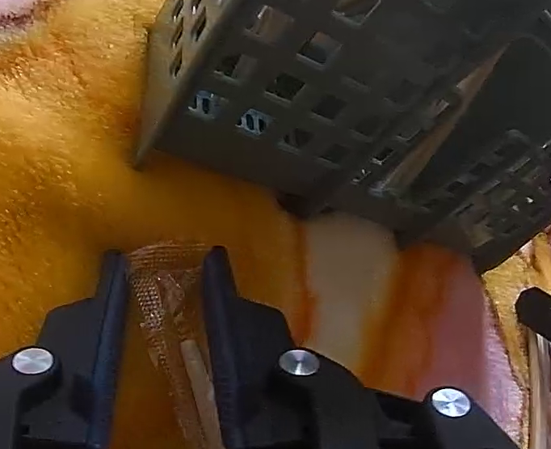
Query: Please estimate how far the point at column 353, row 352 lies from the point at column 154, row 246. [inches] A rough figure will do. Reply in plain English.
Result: Roughly 3 inches in a straight line.
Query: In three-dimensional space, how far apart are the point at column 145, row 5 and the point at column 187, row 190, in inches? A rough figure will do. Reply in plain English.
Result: Around 3 inches, point to point.
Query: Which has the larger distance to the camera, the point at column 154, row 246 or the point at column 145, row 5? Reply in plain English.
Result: The point at column 145, row 5 sits farther back.
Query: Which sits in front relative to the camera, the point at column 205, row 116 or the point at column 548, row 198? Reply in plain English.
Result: The point at column 205, row 116 is closest.
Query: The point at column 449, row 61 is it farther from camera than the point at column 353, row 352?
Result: nope
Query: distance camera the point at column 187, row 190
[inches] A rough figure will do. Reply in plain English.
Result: It's about 6 inches away.
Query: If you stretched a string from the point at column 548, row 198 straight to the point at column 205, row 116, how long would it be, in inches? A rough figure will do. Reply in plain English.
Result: I'd say 6 inches.
